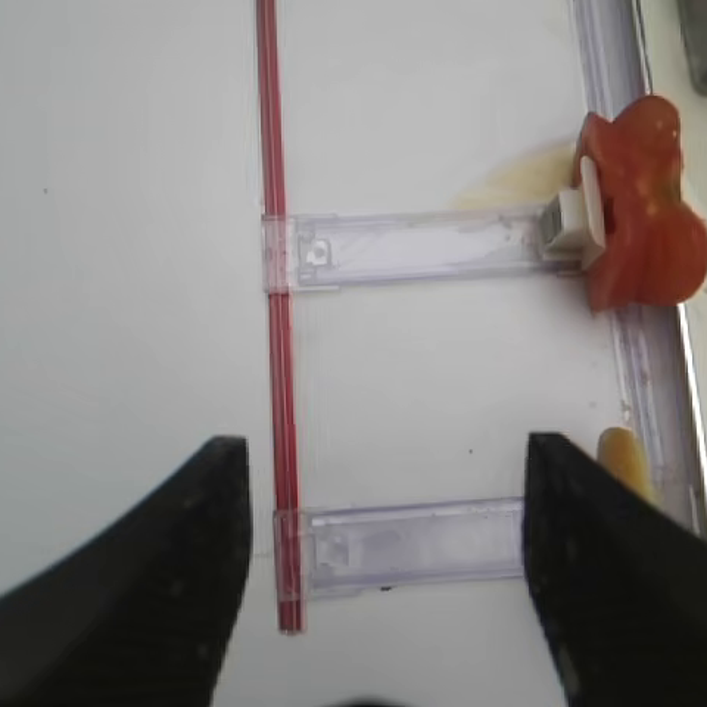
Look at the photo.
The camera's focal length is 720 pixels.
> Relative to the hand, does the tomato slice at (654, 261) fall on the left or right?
Hmm, right.
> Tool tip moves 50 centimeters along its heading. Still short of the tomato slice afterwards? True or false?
false
